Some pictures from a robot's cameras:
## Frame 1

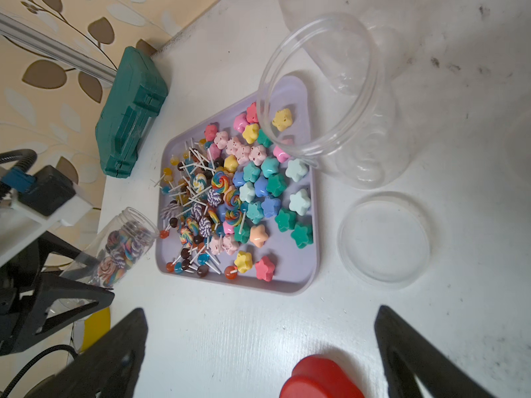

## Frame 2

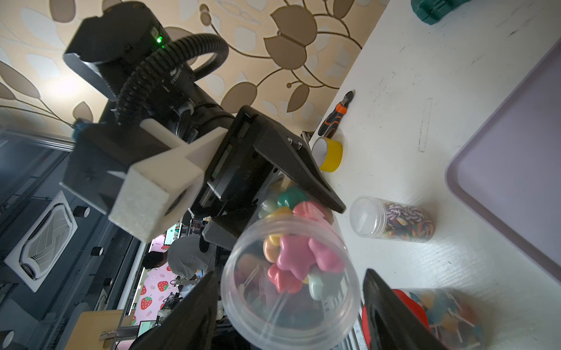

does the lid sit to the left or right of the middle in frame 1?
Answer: Right.
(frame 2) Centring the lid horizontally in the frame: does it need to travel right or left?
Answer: Left.
